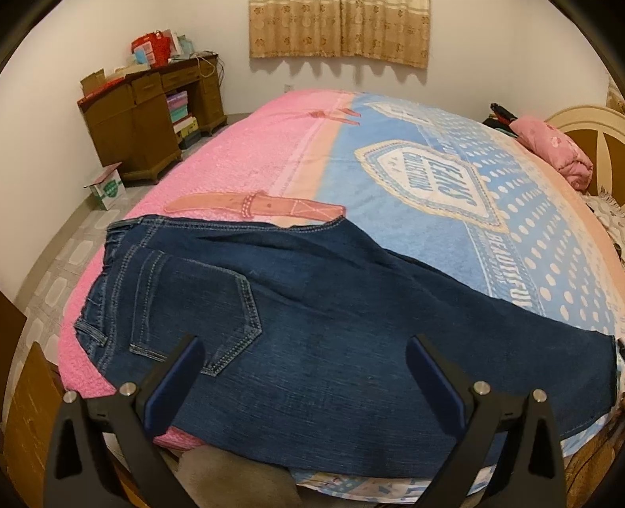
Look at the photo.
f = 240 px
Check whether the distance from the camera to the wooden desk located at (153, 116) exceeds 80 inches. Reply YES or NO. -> NO
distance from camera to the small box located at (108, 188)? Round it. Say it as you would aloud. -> forty-four inches
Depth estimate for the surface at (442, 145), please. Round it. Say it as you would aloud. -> twenty-five inches
